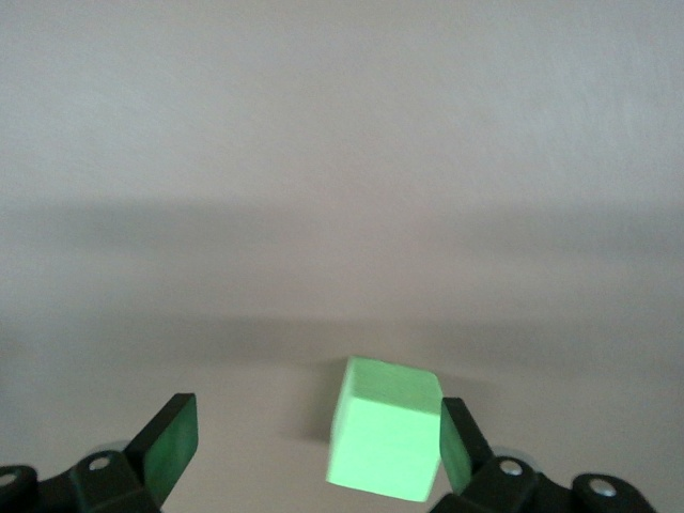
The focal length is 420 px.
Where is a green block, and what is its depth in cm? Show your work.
Location: (386, 444)
Opposite edges: (374, 493), (402, 367)
Span in the image = √((402 − 374)² + (493 − 367)²) = 129 px
True span ≈ 7.8 cm
Depth = focal length × true span ÷ span in the image = 420 × 7.8 ÷ 129 = 25.4 cm
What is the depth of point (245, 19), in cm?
24.2
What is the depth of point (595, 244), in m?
0.263
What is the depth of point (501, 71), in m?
0.242
